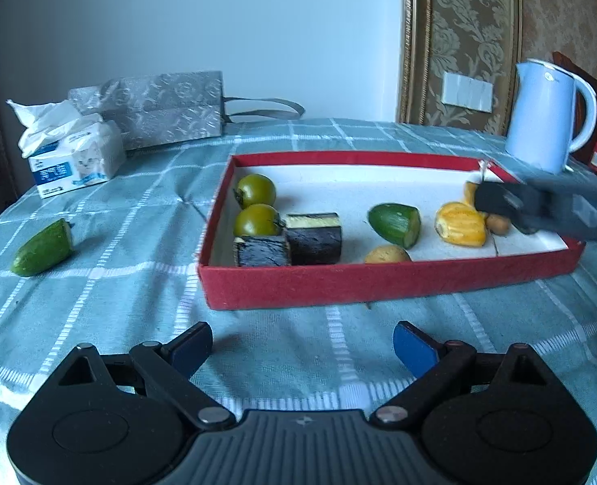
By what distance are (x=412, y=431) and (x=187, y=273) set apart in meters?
0.182

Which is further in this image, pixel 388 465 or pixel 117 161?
pixel 117 161

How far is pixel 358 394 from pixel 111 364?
10.7 centimetres

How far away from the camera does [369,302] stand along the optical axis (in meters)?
0.182

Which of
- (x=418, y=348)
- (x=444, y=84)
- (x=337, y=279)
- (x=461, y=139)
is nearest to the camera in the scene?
(x=418, y=348)

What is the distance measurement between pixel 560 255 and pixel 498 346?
106mm

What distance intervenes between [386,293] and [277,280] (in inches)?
2.62

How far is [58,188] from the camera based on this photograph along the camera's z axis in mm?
334

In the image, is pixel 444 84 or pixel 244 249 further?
pixel 444 84

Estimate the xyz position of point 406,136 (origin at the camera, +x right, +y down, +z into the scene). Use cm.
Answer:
(20.5, -20.3, 52.8)

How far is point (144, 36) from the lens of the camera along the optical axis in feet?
1.876

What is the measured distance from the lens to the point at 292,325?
0.551 ft

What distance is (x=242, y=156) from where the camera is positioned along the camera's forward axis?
1.013 feet

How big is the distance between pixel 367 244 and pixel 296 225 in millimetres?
68

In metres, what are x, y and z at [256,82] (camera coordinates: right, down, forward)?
(-0.106, -0.404, 0.683)

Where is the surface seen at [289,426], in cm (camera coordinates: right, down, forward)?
(-0.2, 3.8, 5.5)

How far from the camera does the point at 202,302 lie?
0.597 ft

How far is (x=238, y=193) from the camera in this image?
0.252m

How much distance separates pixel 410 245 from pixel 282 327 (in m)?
0.121

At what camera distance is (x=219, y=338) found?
15.9cm

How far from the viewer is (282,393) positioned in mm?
131

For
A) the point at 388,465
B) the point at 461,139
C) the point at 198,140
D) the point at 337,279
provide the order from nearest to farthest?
the point at 388,465 → the point at 337,279 → the point at 198,140 → the point at 461,139

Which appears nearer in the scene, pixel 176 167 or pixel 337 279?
pixel 337 279
